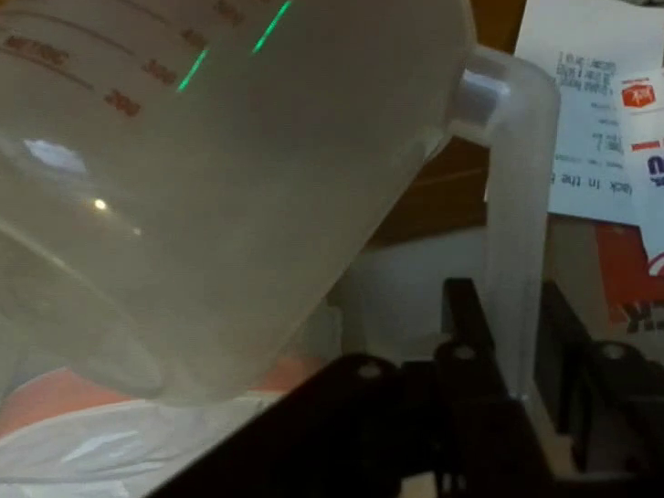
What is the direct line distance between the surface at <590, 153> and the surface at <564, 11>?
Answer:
Around 7.9 cm, point to point.
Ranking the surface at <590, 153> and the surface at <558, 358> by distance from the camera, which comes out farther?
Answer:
The farther one is the surface at <590, 153>.
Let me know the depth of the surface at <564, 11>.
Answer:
Depth: 35.1 cm.
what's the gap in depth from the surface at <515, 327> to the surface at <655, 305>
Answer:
Roughly 16.8 cm.
